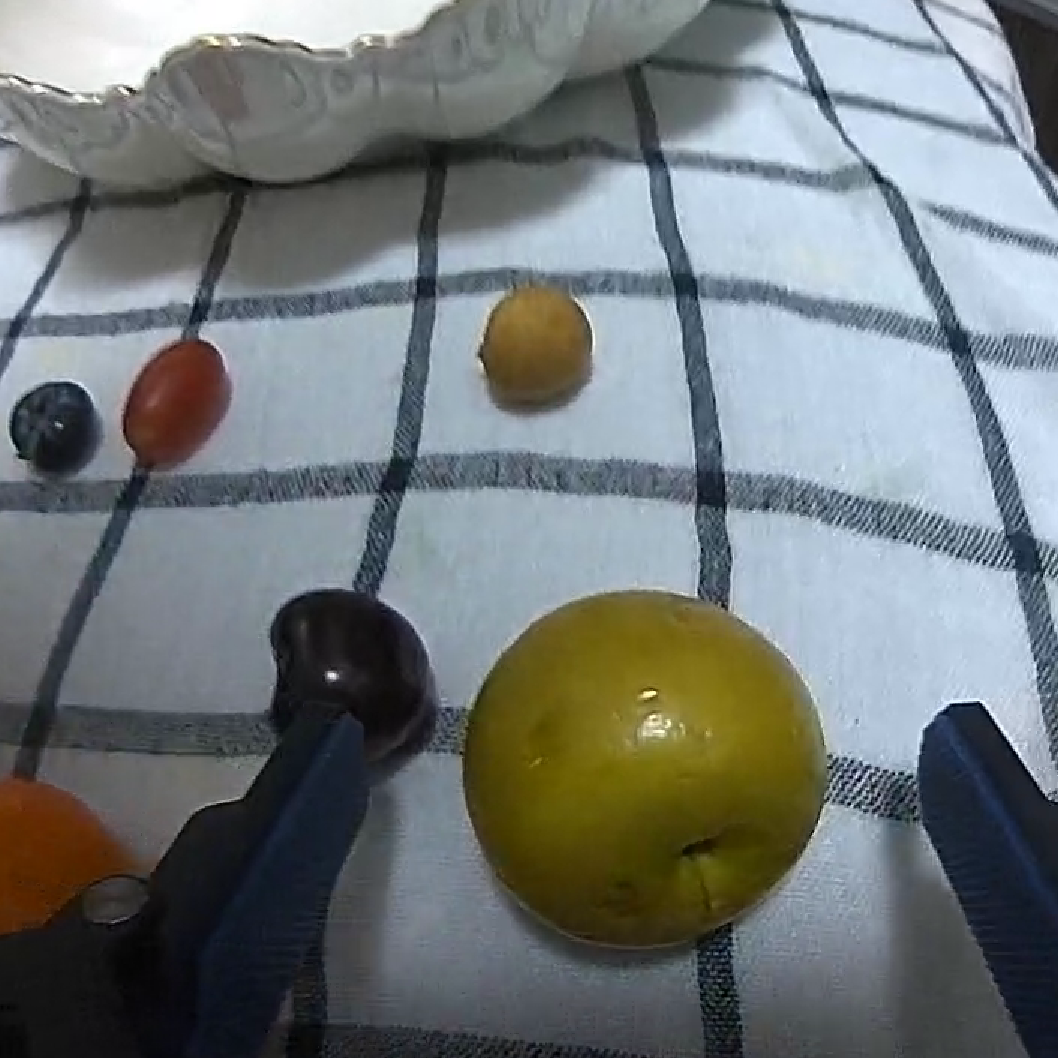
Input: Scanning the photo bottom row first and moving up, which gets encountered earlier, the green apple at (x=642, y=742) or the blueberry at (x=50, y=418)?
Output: The green apple
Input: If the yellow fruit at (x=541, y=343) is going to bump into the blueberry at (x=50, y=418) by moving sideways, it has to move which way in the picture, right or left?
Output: Left
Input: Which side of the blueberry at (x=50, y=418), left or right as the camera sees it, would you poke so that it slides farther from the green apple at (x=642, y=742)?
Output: Right
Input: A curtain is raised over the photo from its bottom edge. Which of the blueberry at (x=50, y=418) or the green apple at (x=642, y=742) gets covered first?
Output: The green apple
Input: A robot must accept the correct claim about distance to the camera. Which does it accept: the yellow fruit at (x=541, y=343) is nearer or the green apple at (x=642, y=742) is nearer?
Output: The green apple is nearer
